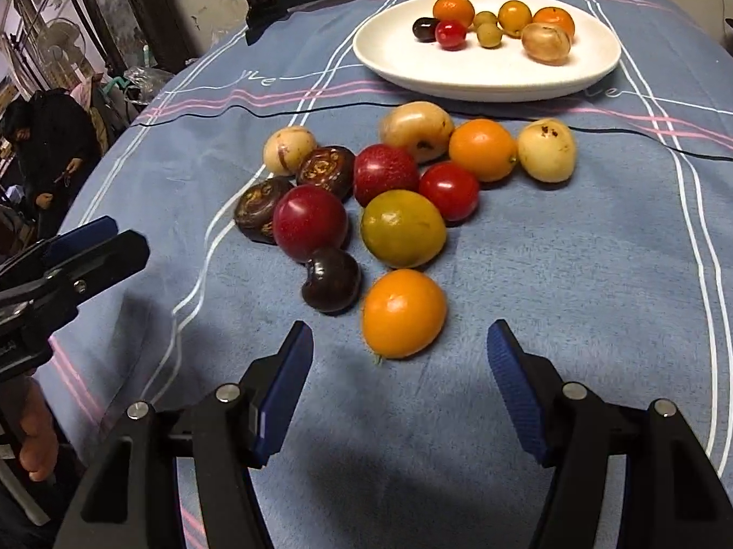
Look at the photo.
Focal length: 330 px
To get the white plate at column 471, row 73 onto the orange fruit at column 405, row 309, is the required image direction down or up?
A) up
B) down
B
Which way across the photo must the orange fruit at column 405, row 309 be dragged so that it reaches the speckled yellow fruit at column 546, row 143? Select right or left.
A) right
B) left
A
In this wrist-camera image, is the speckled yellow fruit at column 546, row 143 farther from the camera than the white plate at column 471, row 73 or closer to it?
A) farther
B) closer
B
